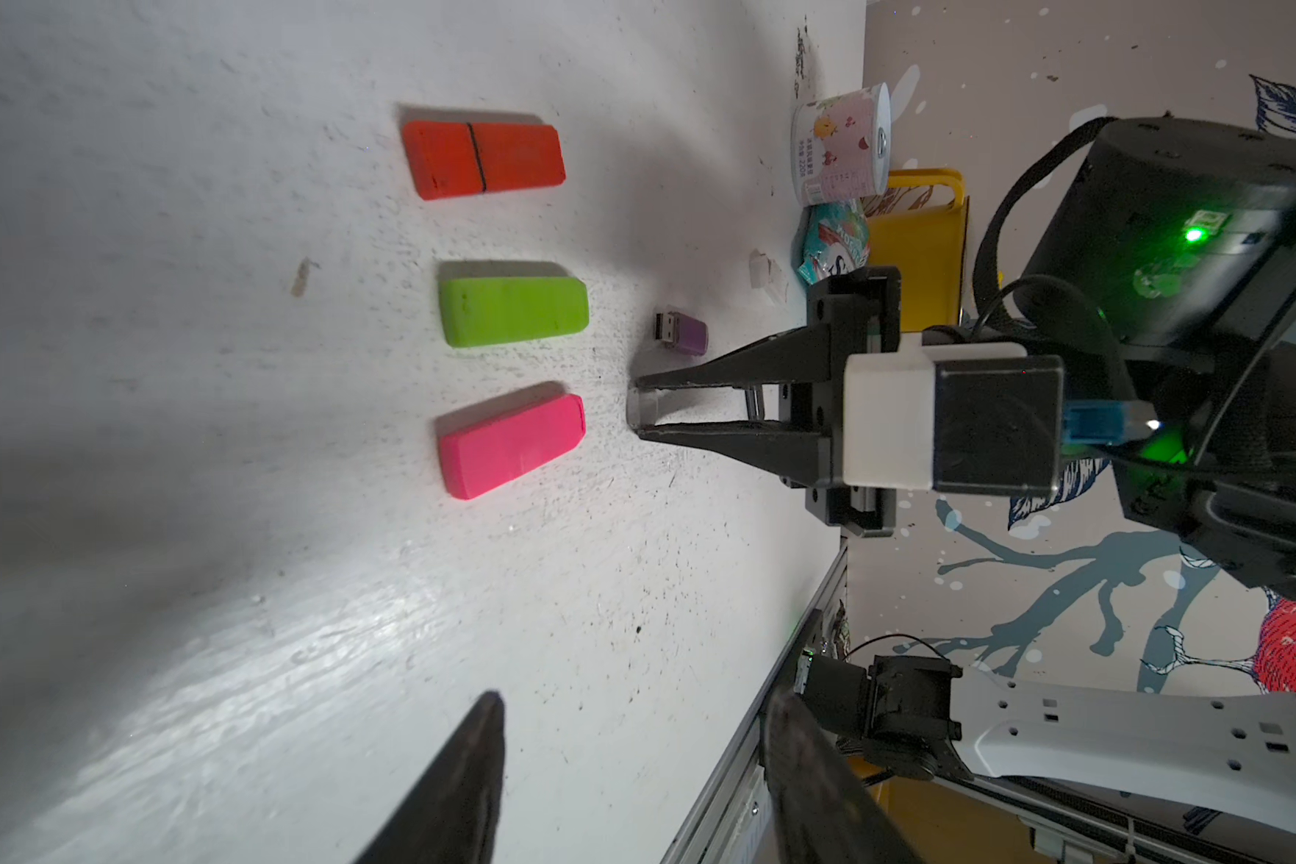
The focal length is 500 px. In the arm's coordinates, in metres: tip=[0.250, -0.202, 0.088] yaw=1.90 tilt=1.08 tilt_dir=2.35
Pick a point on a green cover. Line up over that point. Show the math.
Green cover: at (492, 310)
Where the gripper would land: (398, 621)
Gap right in the picture ≈ 0.025 m
Gap up in the picture ≈ 0.080 m
Picture right, in the arm's axes = (cos(yaw), sin(yaw)) = (cos(1.90), sin(1.90)) = (-0.323, 0.946)
Picture up, in the arm's axes = (-sin(yaw), cos(yaw)) = (-0.946, -0.323)
Move = gap right * picture right + gap up * picture up = 0.025 * (-0.323, 0.946) + 0.080 * (-0.946, -0.323) = (-0.084, -0.002) m
Target = tip + move = (0.250, -0.202) + (-0.084, -0.002) = (0.166, -0.204) m
Distance to move = sqrt((-0.084)^2 + (-0.002)^2) = 0.084 m
Lined up to begin with (within 0.02 m)? 0.084 >= 0.02, so no
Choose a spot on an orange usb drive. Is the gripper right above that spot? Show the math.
Orange usb drive: at (463, 157)
Where the gripper would land: (398, 621)
Gap right in the picture ≈ 0.015 m
Gap up in the picture ≈ 0.116 m
Picture right, in the arm's axes = (cos(yaw), sin(yaw)) = (cos(1.90), sin(1.90)) = (-0.323, 0.946)
Picture up, in the arm's axes = (-sin(yaw), cos(yaw)) = (-0.946, -0.323)
Move = gap right * picture right + gap up * picture up = 0.015 * (-0.323, 0.946) + 0.116 * (-0.946, -0.323) = (-0.115, -0.023) m
Target = tip + move = (0.250, -0.202) + (-0.115, -0.023) = (0.135, -0.225) m
Distance to move = sqrt((-0.115)^2 + (-0.023)^2) = 0.117 m
Lined up (within 0.02 m)? 0.117 >= 0.02, so no
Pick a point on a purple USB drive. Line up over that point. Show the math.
Purple USB drive: at (678, 329)
Where the gripper would land: (398, 621)
Gap right in the picture ≈ 0.143 m
Gap up in the picture ≈ 0.087 m
Picture right, in the arm's axes = (cos(yaw), sin(yaw)) = (cos(1.90), sin(1.90)) = (-0.323, 0.946)
Picture up, in the arm's axes = (-sin(yaw), cos(yaw)) = (-0.946, -0.323)
Move = gap right * picture right + gap up * picture up = 0.143 * (-0.323, 0.946) + 0.087 * (-0.946, -0.323) = (-0.128, 0.107) m
Target = tip + move = (0.250, -0.202) + (-0.128, 0.107) = (0.122, -0.095) m
Distance to move = sqrt((-0.128)^2 + 0.107^2) = 0.167 m
Lined up to begin with (within 0.02 m)? 0.167 >= 0.02, so no
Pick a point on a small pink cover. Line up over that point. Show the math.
Small pink cover: at (507, 445)
Where the gripper would land: (398, 621)
Gap right in the picture ≈ 0.030 m
Gap up in the picture ≈ 0.042 m
Picture right, in the arm's axes = (cos(yaw), sin(yaw)) = (cos(1.90), sin(1.90)) = (-0.323, 0.946)
Picture up, in the arm's axes = (-sin(yaw), cos(yaw)) = (-0.946, -0.323)
Move = gap right * picture right + gap up * picture up = 0.030 * (-0.323, 0.946) + 0.042 * (-0.946, -0.323) = (-0.049, 0.015) m
Target = tip + move = (0.250, -0.202) + (-0.049, 0.015) = (0.201, -0.187) m
Distance to move = sqrt((-0.049)^2 + 0.015^2) = 0.051 m
Lined up to begin with (within 0.02 m)? 0.051 >= 0.02, so no
